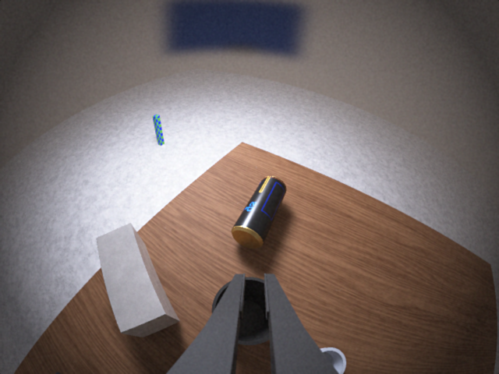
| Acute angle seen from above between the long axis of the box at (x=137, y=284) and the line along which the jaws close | 53° |
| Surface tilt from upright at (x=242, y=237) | 0° |
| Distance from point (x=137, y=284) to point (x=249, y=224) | 17.1 cm |
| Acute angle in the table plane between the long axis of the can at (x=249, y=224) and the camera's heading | 19° |
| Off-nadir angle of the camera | 46° |
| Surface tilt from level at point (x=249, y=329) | 0° |
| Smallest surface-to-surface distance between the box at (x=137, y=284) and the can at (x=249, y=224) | 13.3 cm |
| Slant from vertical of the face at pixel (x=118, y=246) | 90° |
